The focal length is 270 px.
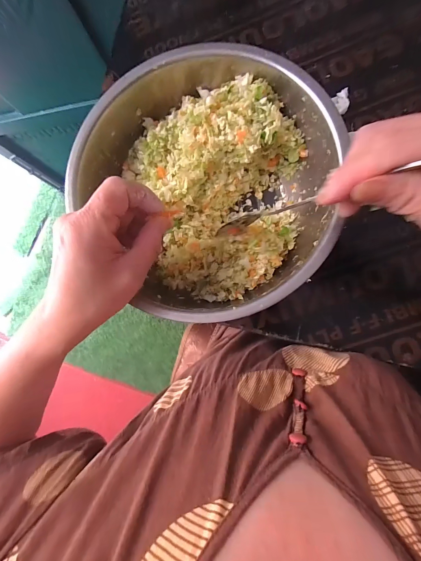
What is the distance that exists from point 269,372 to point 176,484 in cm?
11.2

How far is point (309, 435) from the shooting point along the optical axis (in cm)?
18.5

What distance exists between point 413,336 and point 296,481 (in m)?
0.211

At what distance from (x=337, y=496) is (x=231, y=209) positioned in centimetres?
26.7

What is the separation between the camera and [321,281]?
0.294 m

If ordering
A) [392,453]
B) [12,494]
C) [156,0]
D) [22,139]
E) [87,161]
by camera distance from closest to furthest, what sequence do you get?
[392,453], [12,494], [87,161], [156,0], [22,139]

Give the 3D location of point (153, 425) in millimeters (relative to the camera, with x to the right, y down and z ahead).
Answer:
(-45, 114, 213)

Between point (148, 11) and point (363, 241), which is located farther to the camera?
point (148, 11)

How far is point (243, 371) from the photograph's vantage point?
0.796ft

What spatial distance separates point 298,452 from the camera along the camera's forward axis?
173mm

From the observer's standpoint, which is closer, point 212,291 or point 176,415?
point 176,415

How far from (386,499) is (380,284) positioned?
205mm

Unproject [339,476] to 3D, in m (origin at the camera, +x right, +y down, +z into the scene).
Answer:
(0.076, 0.115, 0.159)

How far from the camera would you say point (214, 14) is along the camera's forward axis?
1.120 feet

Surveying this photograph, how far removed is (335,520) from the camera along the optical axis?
0.142m

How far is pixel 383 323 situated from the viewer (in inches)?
11.34

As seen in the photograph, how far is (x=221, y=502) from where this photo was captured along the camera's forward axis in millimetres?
153

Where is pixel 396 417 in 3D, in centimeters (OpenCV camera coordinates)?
(13.4, 9.9, 19.6)

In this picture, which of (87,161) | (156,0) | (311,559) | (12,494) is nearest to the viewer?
(311,559)

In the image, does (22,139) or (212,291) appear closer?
(212,291)

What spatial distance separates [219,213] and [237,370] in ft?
0.568

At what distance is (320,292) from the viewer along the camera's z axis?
29.5 cm

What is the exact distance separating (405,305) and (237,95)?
0.898 feet
